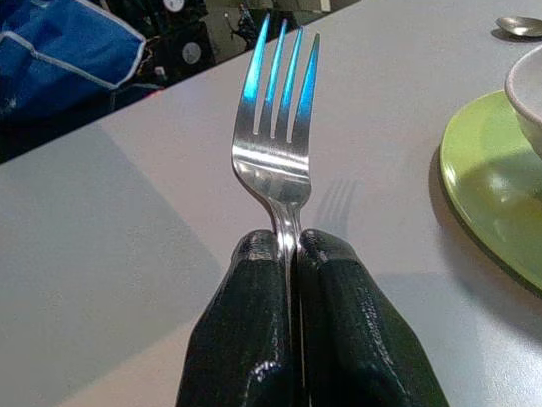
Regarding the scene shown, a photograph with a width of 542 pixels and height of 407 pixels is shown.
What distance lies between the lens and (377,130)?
0.337 m

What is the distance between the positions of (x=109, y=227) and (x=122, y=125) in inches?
8.05

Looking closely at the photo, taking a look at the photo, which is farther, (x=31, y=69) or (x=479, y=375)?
(x=31, y=69)

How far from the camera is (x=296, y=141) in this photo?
13.2 centimetres

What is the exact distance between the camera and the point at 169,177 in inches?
14.13

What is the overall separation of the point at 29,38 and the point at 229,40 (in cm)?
44.4

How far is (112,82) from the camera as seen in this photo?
63.4cm

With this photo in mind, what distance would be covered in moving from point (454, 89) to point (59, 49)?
0.532 meters

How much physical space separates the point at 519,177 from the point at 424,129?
0.088 m

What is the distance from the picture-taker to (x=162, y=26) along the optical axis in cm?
86.1

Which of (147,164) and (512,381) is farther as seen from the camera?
(147,164)

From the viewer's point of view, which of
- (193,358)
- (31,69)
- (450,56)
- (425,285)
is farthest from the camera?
(31,69)

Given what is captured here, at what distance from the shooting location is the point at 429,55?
43.1 cm

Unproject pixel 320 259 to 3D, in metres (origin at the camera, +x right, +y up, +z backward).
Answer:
(0.009, -0.011, -0.078)

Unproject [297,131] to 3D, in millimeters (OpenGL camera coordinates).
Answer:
(9, 23, -133)

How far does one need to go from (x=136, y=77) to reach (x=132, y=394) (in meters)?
0.573

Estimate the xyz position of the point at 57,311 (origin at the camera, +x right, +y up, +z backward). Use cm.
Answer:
(-14.2, -7.2, -26.0)

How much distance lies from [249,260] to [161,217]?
247mm

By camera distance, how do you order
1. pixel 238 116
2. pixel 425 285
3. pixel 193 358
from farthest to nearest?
pixel 425 285, pixel 238 116, pixel 193 358

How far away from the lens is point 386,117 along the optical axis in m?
0.349

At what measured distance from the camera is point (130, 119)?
49.1 cm

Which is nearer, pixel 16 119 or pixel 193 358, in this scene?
pixel 193 358

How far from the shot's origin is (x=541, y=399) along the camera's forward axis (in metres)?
0.162
